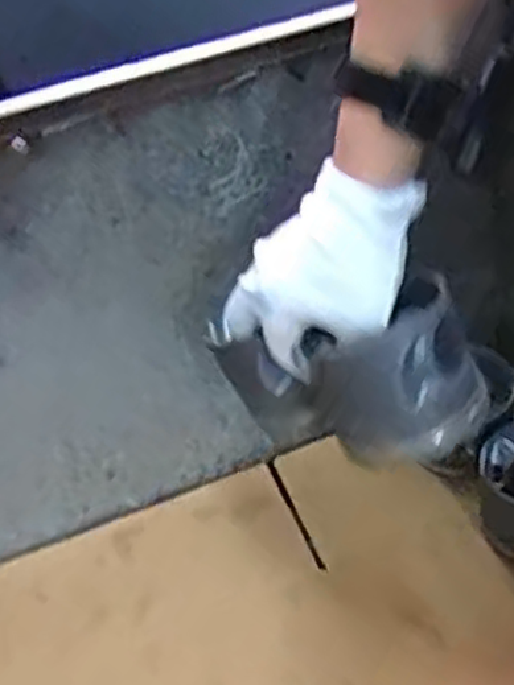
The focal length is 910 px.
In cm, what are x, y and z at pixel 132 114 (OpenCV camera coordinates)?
(-7.8, -14.5, 57.5)

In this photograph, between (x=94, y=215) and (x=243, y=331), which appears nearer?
(x=243, y=331)

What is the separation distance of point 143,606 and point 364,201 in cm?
40.4

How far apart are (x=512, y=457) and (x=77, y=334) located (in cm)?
33.8

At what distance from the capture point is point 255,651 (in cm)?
69.5

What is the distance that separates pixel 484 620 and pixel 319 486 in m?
0.180

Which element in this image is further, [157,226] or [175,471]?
[175,471]

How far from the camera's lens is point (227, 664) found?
69.1 cm

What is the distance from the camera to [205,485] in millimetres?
796

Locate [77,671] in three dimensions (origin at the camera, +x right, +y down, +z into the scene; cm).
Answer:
(-13.3, 24.4, 69.7)

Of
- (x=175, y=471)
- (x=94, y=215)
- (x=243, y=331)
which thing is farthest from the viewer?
(x=175, y=471)

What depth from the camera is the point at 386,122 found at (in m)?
0.456

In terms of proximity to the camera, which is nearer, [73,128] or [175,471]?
[73,128]

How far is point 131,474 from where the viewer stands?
2.521 feet

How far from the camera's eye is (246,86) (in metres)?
0.591

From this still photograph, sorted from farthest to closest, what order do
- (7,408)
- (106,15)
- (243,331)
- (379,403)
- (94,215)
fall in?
1. (106,15)
2. (7,408)
3. (94,215)
4. (243,331)
5. (379,403)

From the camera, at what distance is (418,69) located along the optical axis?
0.449 meters

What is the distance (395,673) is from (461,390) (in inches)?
10.73

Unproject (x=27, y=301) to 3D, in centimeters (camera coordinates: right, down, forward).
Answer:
(-15.9, -2.9, 64.2)

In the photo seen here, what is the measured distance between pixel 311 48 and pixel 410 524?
0.382m

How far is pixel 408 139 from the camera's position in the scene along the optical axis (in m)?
0.460

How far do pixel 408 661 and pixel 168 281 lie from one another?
0.326 meters

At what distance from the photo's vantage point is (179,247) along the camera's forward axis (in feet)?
2.141
